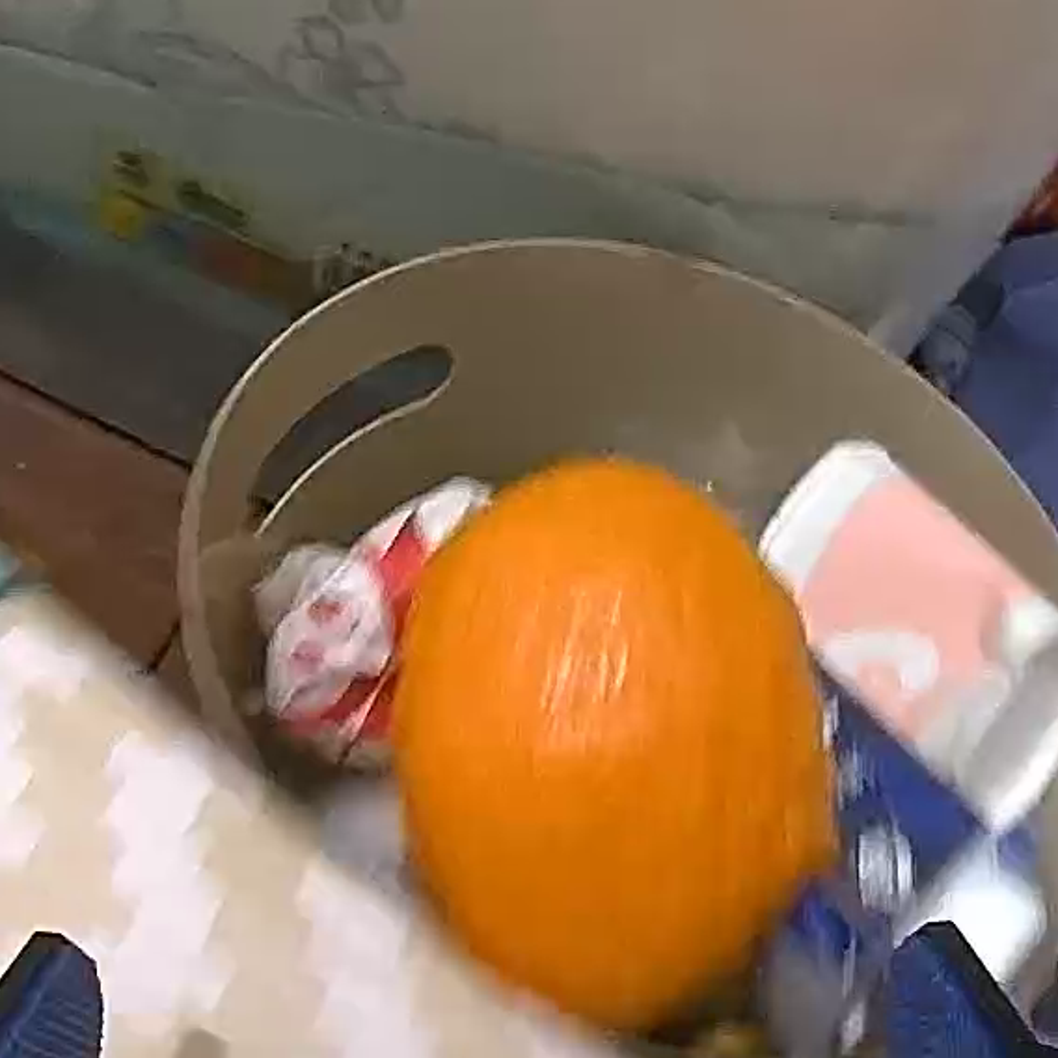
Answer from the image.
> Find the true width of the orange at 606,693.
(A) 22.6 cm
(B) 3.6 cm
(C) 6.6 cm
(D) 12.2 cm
C
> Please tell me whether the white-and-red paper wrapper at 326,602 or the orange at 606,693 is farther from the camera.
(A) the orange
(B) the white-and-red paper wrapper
B
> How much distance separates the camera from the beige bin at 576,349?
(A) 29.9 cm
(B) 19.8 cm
A
